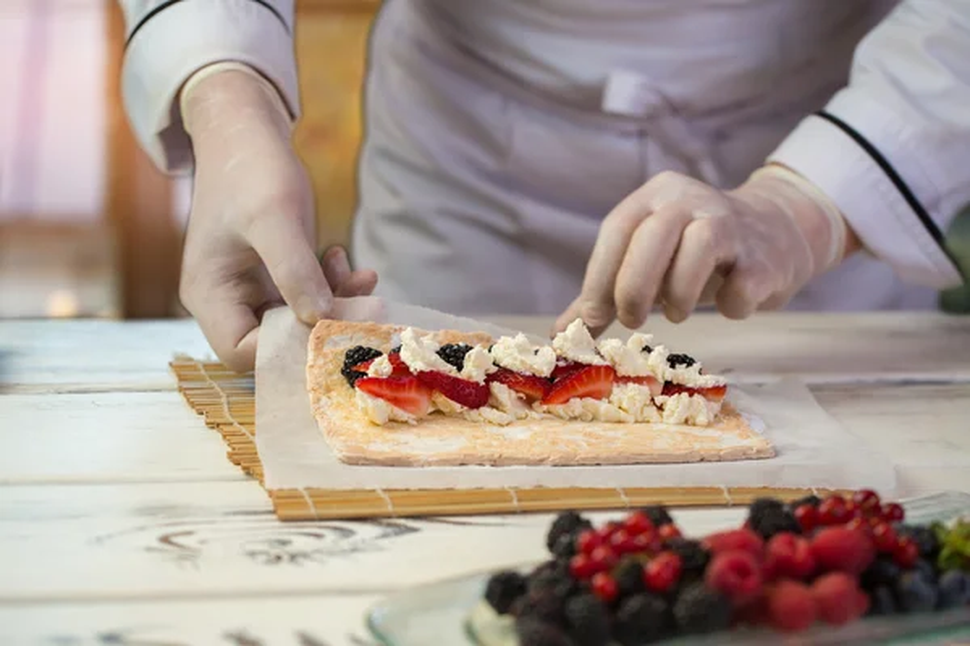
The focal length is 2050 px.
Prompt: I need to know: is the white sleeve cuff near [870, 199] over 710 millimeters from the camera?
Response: Yep

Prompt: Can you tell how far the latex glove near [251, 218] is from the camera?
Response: Roughly 1005 millimeters

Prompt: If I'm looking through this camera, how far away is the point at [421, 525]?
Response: Roughly 808 millimeters

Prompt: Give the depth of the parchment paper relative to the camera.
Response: Roughly 852 millimeters

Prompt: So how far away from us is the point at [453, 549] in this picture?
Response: Roughly 785 millimeters

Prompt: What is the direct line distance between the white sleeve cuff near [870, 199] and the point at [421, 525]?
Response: Roughly 407 millimeters

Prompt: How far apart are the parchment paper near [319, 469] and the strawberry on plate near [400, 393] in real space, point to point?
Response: Roughly 70 millimeters

